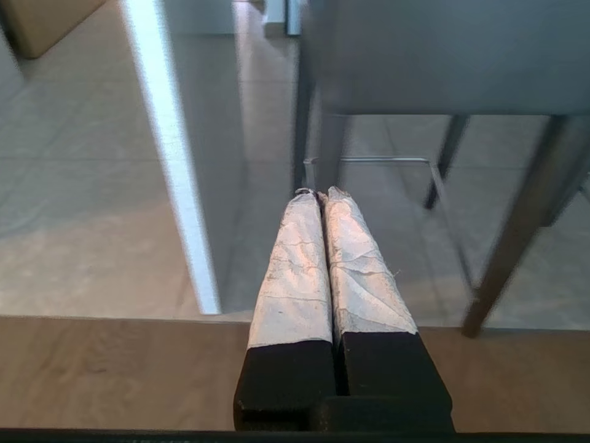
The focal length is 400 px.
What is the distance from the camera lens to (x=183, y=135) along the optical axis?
57.2 centimetres

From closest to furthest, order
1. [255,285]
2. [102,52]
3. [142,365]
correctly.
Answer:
[142,365], [255,285], [102,52]

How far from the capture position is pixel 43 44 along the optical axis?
1.972 meters

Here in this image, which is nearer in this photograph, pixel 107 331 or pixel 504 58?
pixel 504 58

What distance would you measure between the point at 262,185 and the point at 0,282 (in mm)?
740

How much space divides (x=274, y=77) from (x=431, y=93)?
1.447 meters

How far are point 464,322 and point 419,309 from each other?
4.17 inches

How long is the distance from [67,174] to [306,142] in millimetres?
810

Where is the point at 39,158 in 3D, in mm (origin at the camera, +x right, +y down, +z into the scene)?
(-875, -216, 1328)

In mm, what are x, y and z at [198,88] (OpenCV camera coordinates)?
(-155, -214, 635)

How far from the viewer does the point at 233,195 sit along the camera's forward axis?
1.055m

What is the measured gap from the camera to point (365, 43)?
44.4cm

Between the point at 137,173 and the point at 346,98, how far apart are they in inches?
38.60

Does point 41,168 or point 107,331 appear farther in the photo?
point 41,168

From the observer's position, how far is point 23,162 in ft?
4.290

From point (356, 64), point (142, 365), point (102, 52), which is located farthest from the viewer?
point (102, 52)

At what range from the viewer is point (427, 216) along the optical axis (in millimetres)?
1172

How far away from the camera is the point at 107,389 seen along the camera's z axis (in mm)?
773

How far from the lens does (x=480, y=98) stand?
0.500 metres

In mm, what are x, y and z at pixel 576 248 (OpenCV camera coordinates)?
(765, 73, 1092)

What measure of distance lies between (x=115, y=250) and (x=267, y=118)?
79.2cm

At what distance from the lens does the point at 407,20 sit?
42.8 cm

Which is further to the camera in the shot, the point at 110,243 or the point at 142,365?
the point at 110,243
